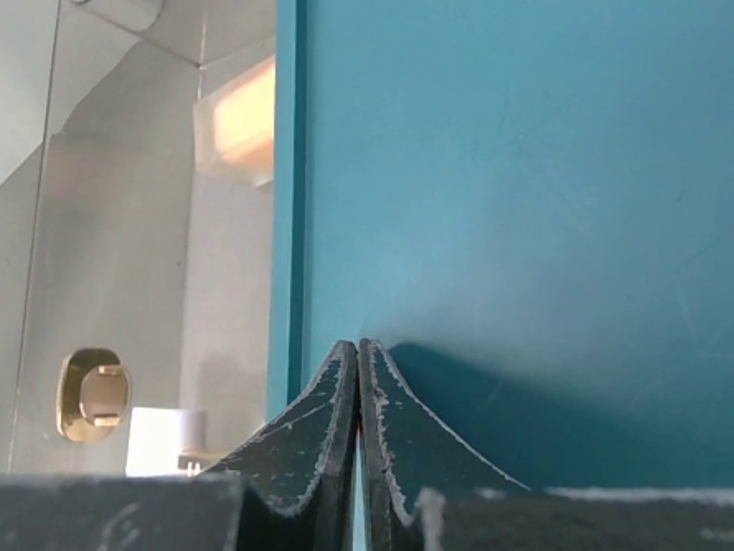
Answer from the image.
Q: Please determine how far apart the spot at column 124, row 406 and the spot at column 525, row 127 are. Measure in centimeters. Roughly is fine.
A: Around 23 centimeters.
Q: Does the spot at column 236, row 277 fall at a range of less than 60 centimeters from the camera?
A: Yes.
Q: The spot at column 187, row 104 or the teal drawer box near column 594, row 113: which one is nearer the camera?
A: The teal drawer box near column 594, row 113.
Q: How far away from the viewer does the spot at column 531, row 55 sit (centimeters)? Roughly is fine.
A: Around 13 centimeters.
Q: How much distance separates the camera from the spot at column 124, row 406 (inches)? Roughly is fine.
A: Around 11 inches.
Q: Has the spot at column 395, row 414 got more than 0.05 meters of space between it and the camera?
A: Yes.
